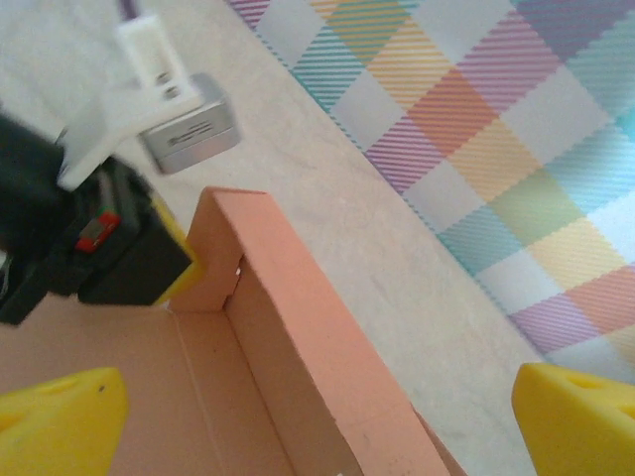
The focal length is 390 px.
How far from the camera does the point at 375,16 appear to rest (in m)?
0.524

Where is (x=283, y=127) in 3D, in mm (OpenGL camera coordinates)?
(-38, 145, -505)

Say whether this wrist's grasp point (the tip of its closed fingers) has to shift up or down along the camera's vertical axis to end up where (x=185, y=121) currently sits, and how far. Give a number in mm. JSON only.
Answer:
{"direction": "up", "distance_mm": 86}

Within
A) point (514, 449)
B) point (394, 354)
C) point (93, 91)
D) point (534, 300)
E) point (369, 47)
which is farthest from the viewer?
point (534, 300)

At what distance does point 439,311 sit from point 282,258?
0.357 meters

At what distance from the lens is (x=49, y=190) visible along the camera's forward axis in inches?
6.36

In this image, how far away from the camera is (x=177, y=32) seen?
18.78 inches

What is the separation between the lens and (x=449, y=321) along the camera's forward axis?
19.83 inches

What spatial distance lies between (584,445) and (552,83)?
0.513m

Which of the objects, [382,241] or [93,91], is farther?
[382,241]

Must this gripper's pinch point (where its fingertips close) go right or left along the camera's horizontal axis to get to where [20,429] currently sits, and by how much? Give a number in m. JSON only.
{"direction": "left", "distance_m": 0.051}

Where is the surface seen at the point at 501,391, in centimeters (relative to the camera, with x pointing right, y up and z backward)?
(24.0, -19.3, -49.2)

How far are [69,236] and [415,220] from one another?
0.497 metres

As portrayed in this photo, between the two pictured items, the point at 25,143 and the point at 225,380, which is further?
the point at 225,380

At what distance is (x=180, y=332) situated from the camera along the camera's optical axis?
0.863 ft

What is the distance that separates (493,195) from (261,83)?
36.2cm

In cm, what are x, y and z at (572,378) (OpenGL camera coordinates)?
(5.4, -2.9, -8.0)

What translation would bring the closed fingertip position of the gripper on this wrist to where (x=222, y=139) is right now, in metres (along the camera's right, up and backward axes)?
(-0.043, 0.082, -0.088)

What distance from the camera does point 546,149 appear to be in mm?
499

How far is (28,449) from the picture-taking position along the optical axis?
6.5 cm

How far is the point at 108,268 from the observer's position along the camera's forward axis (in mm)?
191

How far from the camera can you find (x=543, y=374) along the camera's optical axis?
0.272ft

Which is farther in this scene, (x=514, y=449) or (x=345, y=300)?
(x=514, y=449)

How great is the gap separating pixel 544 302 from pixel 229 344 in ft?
1.709

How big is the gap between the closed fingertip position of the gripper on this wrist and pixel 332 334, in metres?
0.089

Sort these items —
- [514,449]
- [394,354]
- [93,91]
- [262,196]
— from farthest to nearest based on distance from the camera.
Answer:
[514,449]
[394,354]
[93,91]
[262,196]

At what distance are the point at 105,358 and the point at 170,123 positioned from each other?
0.498 ft
